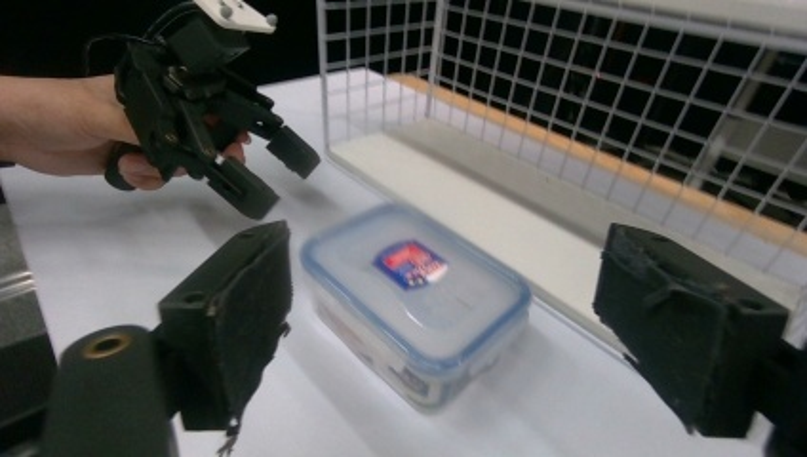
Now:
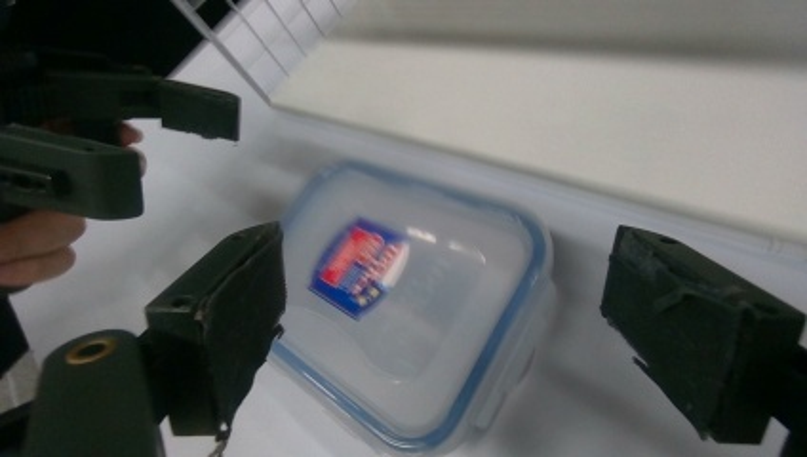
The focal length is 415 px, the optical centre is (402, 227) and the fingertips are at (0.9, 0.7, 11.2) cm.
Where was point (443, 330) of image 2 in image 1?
[461, 315]
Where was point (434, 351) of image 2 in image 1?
[453, 323]
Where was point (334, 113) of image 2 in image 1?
[383, 180]
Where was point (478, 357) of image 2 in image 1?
[478, 336]
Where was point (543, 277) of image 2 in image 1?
[524, 312]
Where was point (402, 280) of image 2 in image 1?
[440, 282]
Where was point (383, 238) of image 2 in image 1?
[431, 256]
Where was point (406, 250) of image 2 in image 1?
[445, 268]
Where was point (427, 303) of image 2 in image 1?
[453, 299]
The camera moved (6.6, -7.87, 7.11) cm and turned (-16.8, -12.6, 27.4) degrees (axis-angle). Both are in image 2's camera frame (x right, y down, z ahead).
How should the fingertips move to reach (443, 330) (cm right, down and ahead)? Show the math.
Same point in image 1: (461, 315)
Lens distortion: small
With the camera's turn undone = (461, 315) rotated by (16.8, 12.6, -27.4) degrees = (562, 136)
Shift in y = 136 - 330 = -194 px
Pixels from centre = 136 - 227 = -91 px
Depth = (focal length * move down - pixels from centre * move ahead) / shift = (415 * (-7.87) - (-91) * 7.11) / (-194) = (-3266.05 - (-647.01)) / (-194) = -2619.04 / (-194) = 13.5 cm
Right of the camera = (x - centre x) * depth / focal length = (443 - 402) * 13.5 / 415 = 1.3 cm
Down from the camera = (y - centre y) * depth / focal length = (330 - 227) * 13.5 / 415 = 3.4 cm
Offset = (right, down, depth) - fingertips = (1.3, 3.4, 13.5) - (0.9, 0.7, 11.2) = (0.4, 2.7, 2.3) cm
Between the fingers? no
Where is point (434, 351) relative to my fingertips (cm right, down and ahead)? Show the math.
Same point in image 1: (453, 323)
Lens distortion: small
With the camera's turn undone = (453, 323) rotated by (16.8, 12.6, -27.4) degrees = (557, 148)
Shift in y = 148 - 351 = -203 px
Pixels from centre = 148 - 227 = -79 px
Depth = (focal length * move down - pixels from centre * move ahead) / shift = (415 * (-7.87) - (-79) * 7.11) / (-203) = (-3266.05 - (-561.69)) / (-203) = -2704.36 / (-203) = 13.3 cm
Right of the camera = (x - centre x) * depth / focal length = (434 - 402) * 13.3 / 415 = 1.0 cm
Down from the camera = (y - centre y) * depth / focal length = (351 - 227) * 13.3 / 415 = 4.0 cm
Offset = (right, down, depth) - fingertips = (1.0, 4.0, 13.3) - (0.9, 0.7, 11.2) = (0.1, 3.3, 2.1) cm
Between the fingers? no
